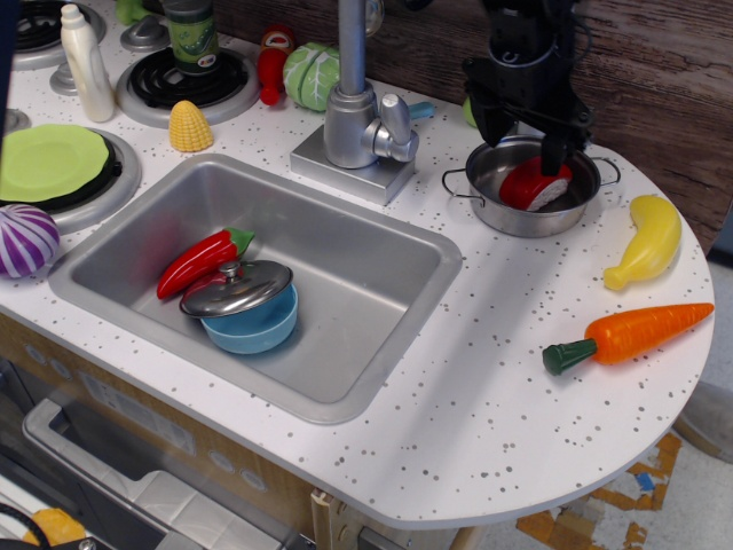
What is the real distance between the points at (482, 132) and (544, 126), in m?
0.059
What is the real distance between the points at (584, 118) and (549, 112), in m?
0.023
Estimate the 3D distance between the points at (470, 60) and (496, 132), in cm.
6.3
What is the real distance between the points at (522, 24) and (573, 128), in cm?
8.8
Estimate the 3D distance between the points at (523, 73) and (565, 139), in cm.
5.5
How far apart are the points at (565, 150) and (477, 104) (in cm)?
7.1
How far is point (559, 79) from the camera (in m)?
0.458
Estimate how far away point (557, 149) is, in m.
0.462
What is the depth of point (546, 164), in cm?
48.8
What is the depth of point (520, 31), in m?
0.401
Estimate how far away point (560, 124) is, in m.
0.456
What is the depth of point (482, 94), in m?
0.486
